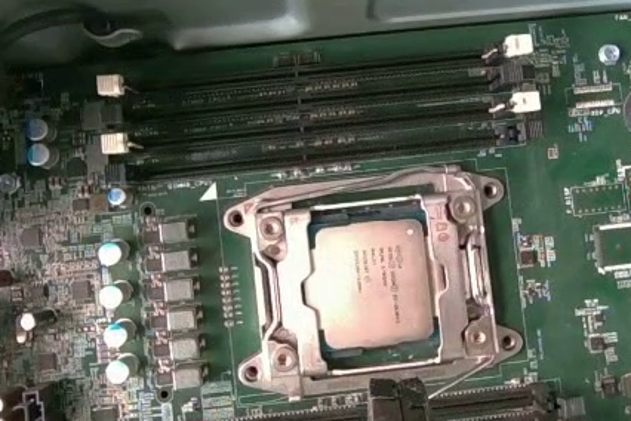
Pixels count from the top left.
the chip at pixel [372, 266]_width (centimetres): 4
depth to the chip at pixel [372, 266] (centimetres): 21
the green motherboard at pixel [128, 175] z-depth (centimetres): 20
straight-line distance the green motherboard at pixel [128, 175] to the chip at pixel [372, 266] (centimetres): 9
